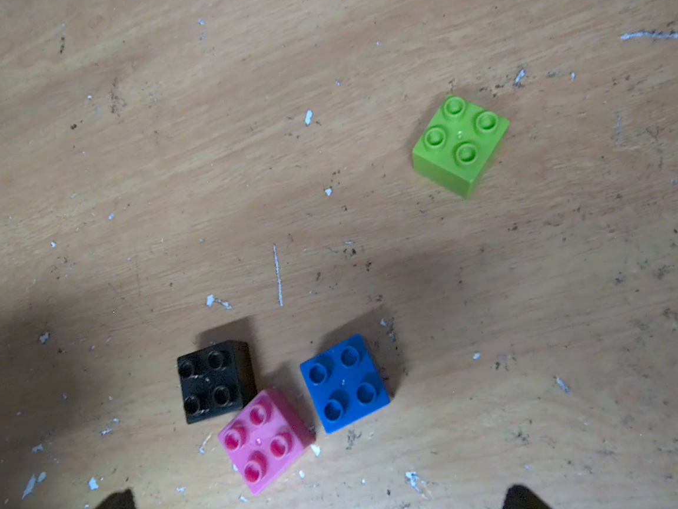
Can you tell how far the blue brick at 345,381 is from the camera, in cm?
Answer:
17.6 cm.
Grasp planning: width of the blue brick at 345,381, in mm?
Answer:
32 mm.
